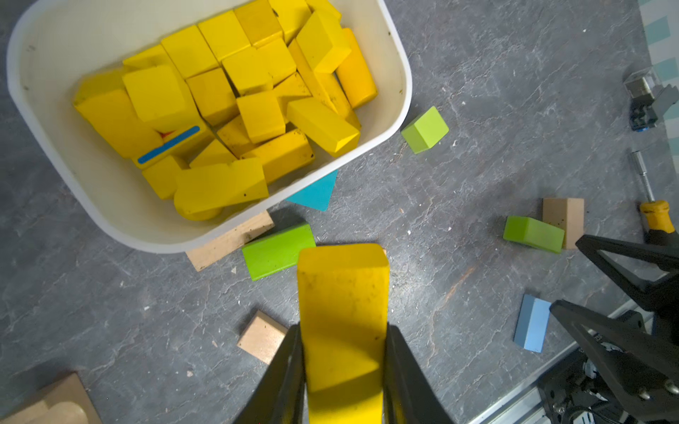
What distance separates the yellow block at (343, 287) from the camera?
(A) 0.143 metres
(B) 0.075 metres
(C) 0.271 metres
(B)
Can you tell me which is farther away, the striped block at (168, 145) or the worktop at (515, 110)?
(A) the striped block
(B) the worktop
(B)
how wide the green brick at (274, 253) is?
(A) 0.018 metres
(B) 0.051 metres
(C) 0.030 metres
(C)
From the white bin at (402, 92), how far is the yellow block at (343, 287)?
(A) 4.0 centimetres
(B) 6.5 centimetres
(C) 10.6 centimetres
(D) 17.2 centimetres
(D)
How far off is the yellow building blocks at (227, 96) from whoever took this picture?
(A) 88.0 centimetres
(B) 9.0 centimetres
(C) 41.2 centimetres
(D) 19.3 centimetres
(D)
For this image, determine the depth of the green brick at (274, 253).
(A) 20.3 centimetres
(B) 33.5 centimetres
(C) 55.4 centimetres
(A)
